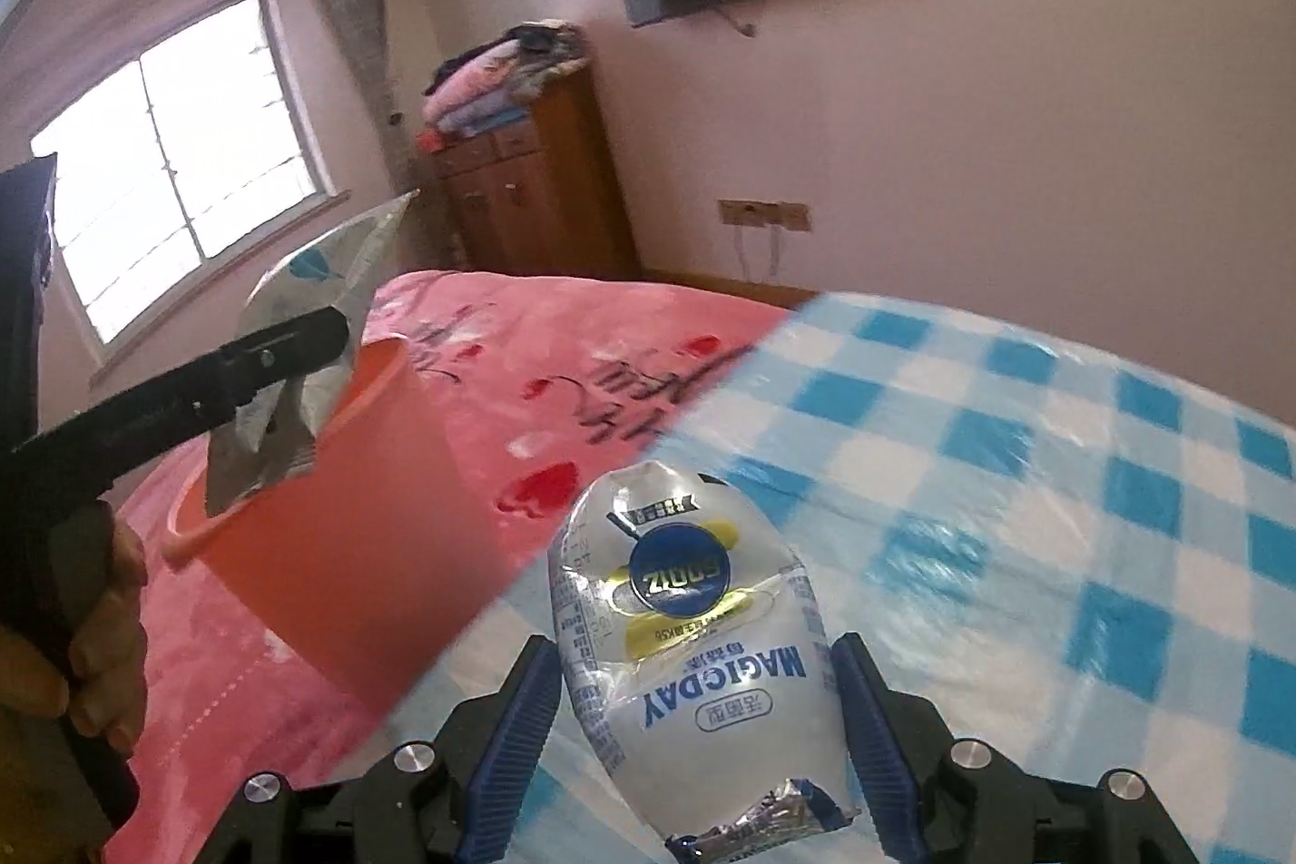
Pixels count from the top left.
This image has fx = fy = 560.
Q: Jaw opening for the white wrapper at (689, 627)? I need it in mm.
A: 54 mm.
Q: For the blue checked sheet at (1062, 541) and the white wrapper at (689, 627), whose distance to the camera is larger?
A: The blue checked sheet.
